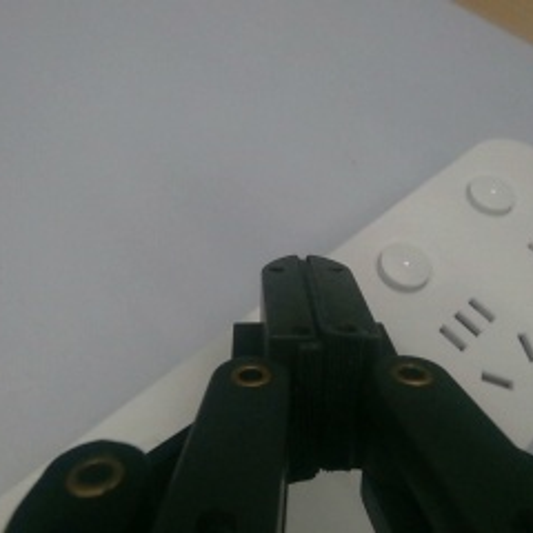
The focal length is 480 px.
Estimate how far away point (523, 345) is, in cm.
12.5
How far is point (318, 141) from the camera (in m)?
0.207
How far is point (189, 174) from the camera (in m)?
0.192
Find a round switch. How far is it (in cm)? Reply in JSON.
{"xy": [405, 265], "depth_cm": 13.5}
